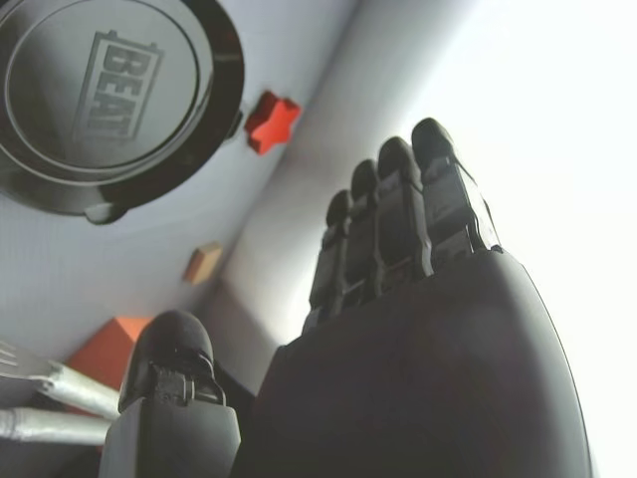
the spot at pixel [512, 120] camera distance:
0.306 meters
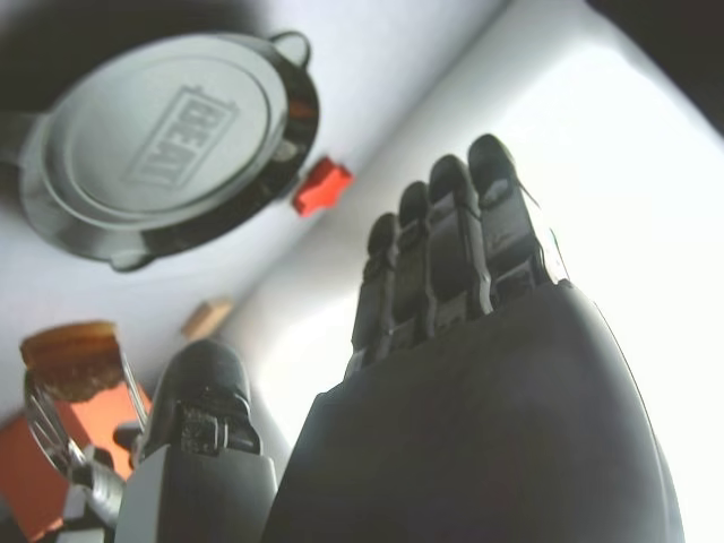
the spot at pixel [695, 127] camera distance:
0.302 meters
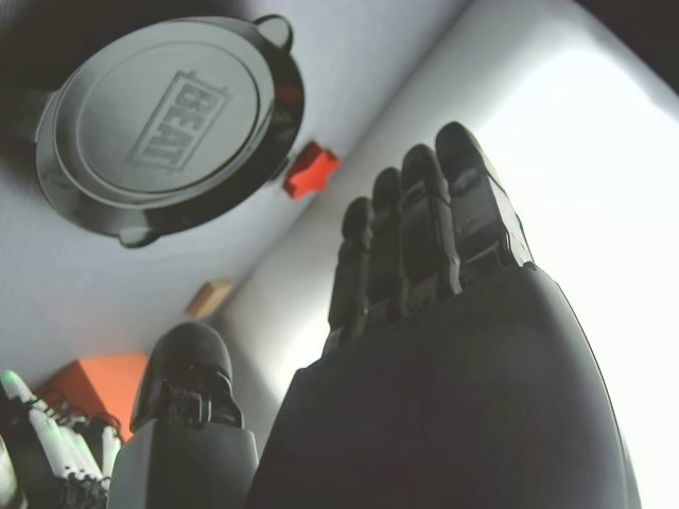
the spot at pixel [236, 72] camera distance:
0.198 meters
